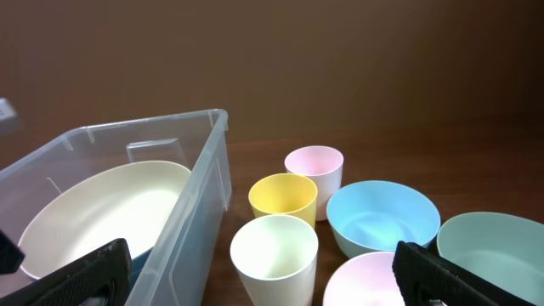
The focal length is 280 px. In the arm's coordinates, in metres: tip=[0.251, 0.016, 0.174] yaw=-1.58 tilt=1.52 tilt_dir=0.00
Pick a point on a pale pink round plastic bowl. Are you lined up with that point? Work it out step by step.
Pale pink round plastic bowl: pixel (361, 285)
Where the gripper would land if it went straight down: below the image
Gap right in the image ≈ 0.064 m
Gap up in the image ≈ 0.105 m
Image right, in the arm's axes = (cos(yaw), sin(yaw)) = (cos(-1.58), sin(-1.58)) = (-0.009, -1.000)
Image up, in the arm's axes = (-sin(yaw), cos(yaw)) = (1.000, -0.009)
Move = gap right × image right + gap up × image up = 0.064 × (-0.009, -1.000) + 0.105 × (1.000, -0.009) = (0.104, -0.065) m
Target = tip + move = (0.251, 0.016) + (0.104, -0.065) = (0.355, -0.049) m
Distance to move = √(0.104² + (-0.065)²) = 0.123 m
Lined up (within 0.02 m)? 0.123 ≥ 0.02, so no
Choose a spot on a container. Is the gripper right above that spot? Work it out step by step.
Container: pixel (180, 138)
Where the gripper would land if it went straight down: below the image
Gap right in the image ≈ -0.166 m
Gap up in the image ≈ 0.350 m
Image right, in the arm's axes = (cos(yaw), sin(yaw)) = (cos(-1.58), sin(-1.58)) = (-0.009, -1.000)
Image up, in the arm's axes = (-sin(yaw), cos(yaw)) = (1.000, -0.009)
Move = gap right × image right + gap up × image up = -0.166 × (-0.009, -1.000) + 0.350 × (1.000, -0.009) = (0.351, 0.163) m
Target = tip + move = (0.251, 0.016) + (0.351, 0.163) = (0.602, 0.179) m
Distance to move = √(0.351² + 0.163²) = 0.387 m
Lined up (within 0.02 m)? 0.387 ≥ 0.02, so no
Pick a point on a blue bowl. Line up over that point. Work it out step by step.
Blue bowl: pixel (382, 213)
Where the gripper would land if it went straight down: below the image
Gap right in the image ≈ 0.124 m
Gap up in the image ≈ 0.217 m
Image right, in the arm's axes = (cos(yaw), sin(yaw)) = (cos(-1.58), sin(-1.58)) = (-0.009, -1.000)
Image up, in the arm's axes = (-sin(yaw), cos(yaw)) = (1.000, -0.009)
Move = gap right × image right + gap up × image up = 0.124 × (-0.009, -1.000) + 0.217 × (1.000, -0.009) = (0.216, -0.126) m
Target = tip + move = (0.251, 0.016) + (0.216, -0.126) = (0.467, -0.110) m
Distance to move = √(0.216² + (-0.126)²) = 0.250 m
Lined up before moving (within 0.02 m)? 0.250 ≥ 0.02, so no
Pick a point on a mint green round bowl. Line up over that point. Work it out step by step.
Mint green round bowl: pixel (490, 241)
Where the gripper would land if it went straight down: below the image
Gap right in the image ≈ 0.211 m
Gap up in the image ≈ 0.147 m
Image right, in the arm's axes = (cos(yaw), sin(yaw)) = (cos(-1.58), sin(-1.58)) = (-0.009, -1.000)
Image up, in the arm's axes = (-sin(yaw), cos(yaw)) = (1.000, -0.009)
Move = gap right × image right + gap up × image up = 0.211 × (-0.009, -1.000) + 0.147 × (1.000, -0.009) = (0.145, -0.212) m
Target = tip + move = (0.251, 0.016) + (0.145, -0.212) = (0.396, -0.196) m
Distance to move = √(0.145² + (-0.212)²) = 0.257 m
Lined up before moving (within 0.02 m)? 0.257 ≥ 0.02, so no
